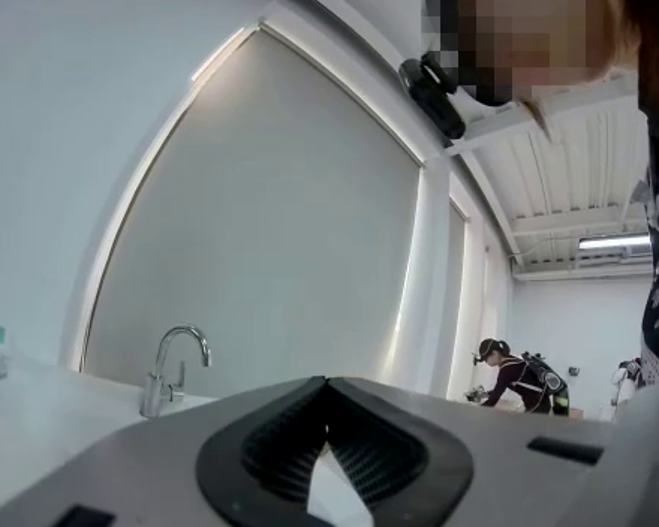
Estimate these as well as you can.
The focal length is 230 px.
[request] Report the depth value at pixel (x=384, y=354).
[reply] About 52.6 inches from the camera.
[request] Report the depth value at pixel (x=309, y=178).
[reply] About 41.4 inches from the camera.
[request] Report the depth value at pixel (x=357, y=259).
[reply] About 48.2 inches from the camera.
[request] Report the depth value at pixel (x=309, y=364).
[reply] About 38.6 inches from the camera.
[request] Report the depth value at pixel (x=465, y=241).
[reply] About 91.3 inches from the camera.
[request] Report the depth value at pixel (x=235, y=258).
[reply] About 31.9 inches from the camera.
